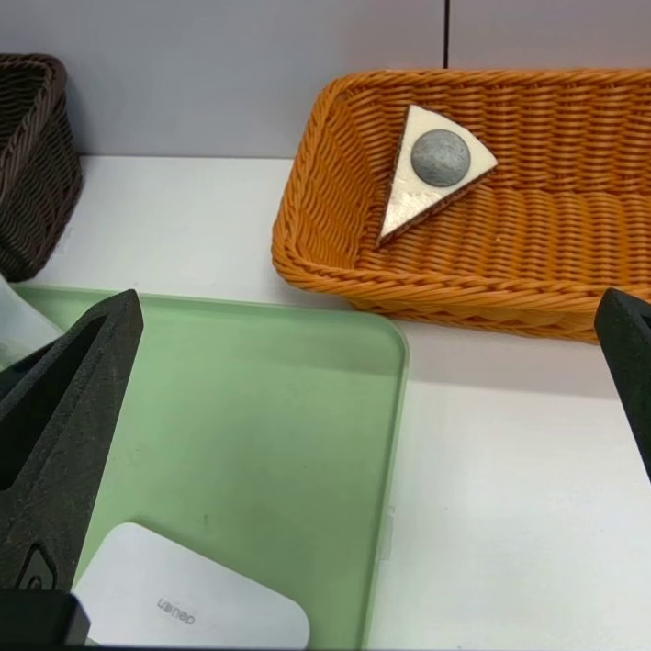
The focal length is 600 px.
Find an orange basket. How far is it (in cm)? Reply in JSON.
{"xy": [646, 196], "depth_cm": 43.2}
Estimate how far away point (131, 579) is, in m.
0.322
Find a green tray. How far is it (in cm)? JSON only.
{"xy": [251, 462], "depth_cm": 38.0}
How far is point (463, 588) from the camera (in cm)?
32.3
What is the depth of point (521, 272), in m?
0.416
